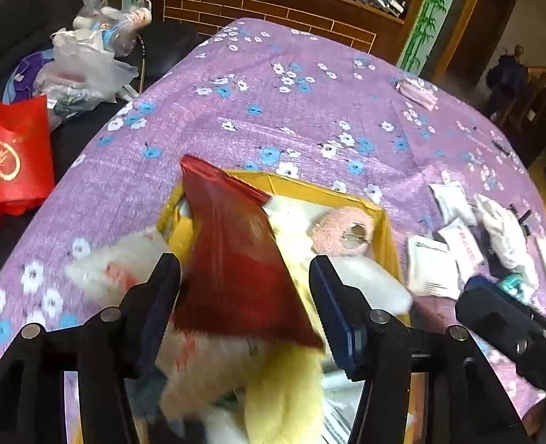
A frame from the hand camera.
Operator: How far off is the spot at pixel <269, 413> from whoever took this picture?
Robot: Maybe 12.9 centimetres.
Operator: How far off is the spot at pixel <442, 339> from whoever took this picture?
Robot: Maybe 7.2 centimetres.
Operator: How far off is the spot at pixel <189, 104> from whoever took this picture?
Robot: Maybe 32.0 centimetres.
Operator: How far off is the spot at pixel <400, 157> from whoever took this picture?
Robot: Maybe 37.9 centimetres.
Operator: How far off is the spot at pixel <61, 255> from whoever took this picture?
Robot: Maybe 18.1 centimetres.
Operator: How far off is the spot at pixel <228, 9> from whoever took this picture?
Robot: Maybe 94.7 centimetres.
